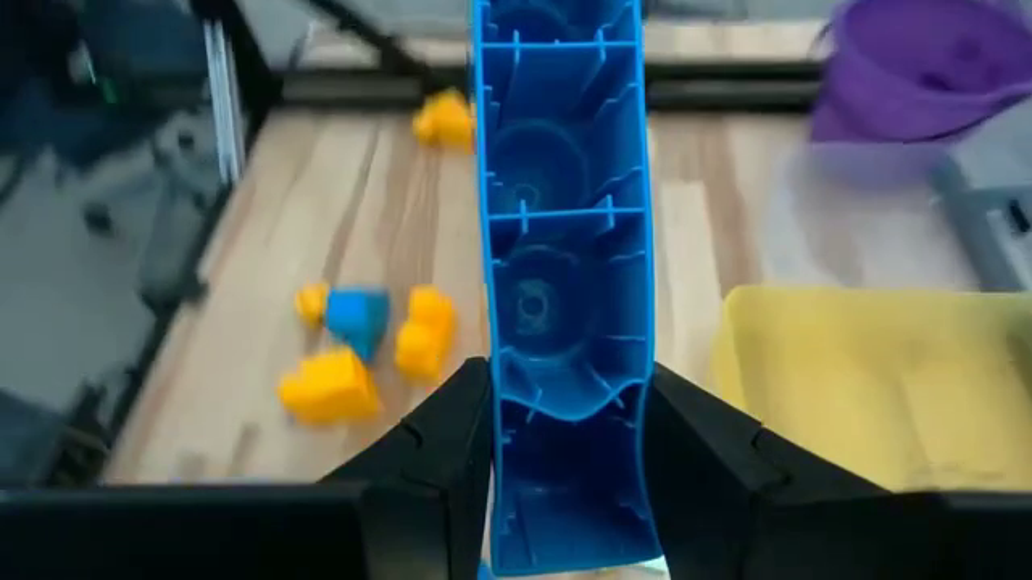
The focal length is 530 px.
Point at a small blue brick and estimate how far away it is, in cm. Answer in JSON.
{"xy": [357, 306], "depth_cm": 41.0}
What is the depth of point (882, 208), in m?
0.509
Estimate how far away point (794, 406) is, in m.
0.410
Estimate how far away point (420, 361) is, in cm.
40.7
